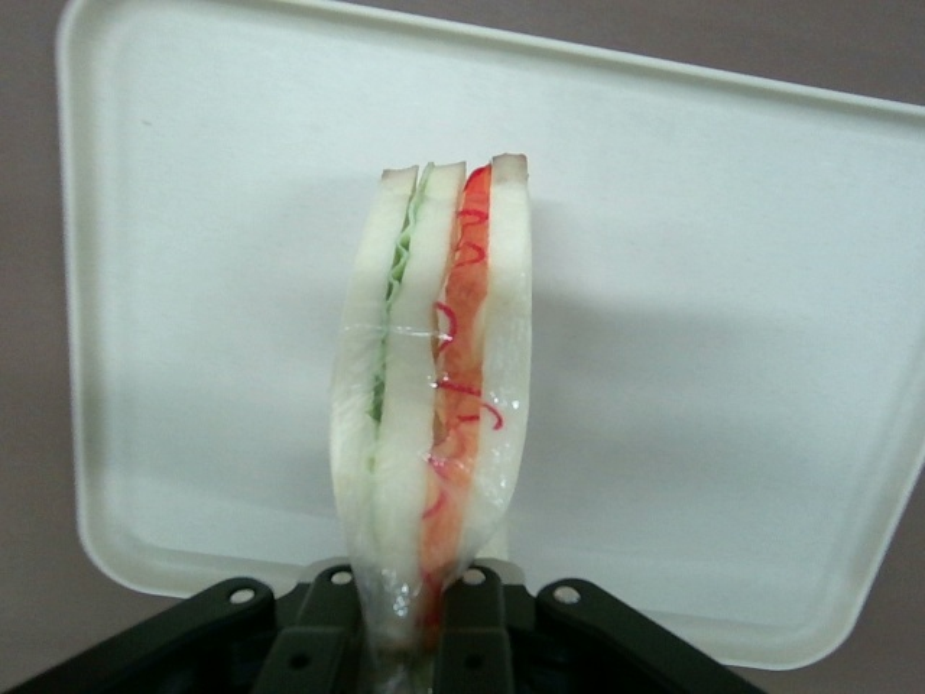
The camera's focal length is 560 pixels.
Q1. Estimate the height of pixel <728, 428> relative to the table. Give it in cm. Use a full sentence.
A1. Measured up from the table, pixel <728, 428> is at 0.0 centimetres.

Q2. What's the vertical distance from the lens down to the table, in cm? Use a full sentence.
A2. The lens's height over the table is 23.9 centimetres.

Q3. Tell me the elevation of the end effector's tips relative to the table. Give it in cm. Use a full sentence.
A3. The tool tip's height over the table is 9.7 centimetres.

